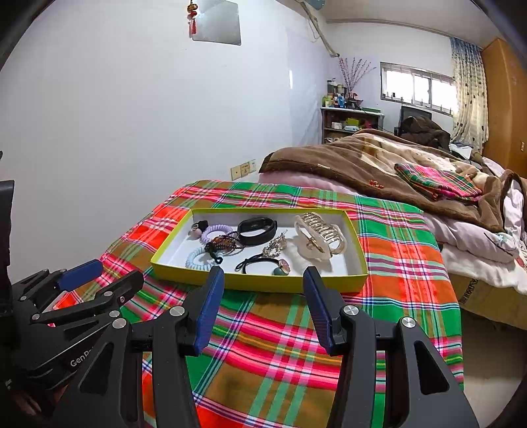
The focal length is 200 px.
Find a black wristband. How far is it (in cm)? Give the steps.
Pixel: (255, 223)
Opposite edges: (238, 234), (277, 227)
Apparent size = √((277 − 238)² + (234 − 227)²) = 40 px
Real size ≈ 6.7 cm
Depth = focal length × real size ÷ apparent size = 200 × 6.7 ÷ 40 = 33.5 cm
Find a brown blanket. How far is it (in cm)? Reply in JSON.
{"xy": [354, 161], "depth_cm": 66.2}
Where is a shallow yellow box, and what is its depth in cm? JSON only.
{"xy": [343, 268], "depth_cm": 25.2}
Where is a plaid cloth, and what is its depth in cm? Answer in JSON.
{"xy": [264, 372], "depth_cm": 15.0}
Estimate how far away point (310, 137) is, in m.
2.02
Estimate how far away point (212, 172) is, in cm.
119.6
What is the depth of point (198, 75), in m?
0.87
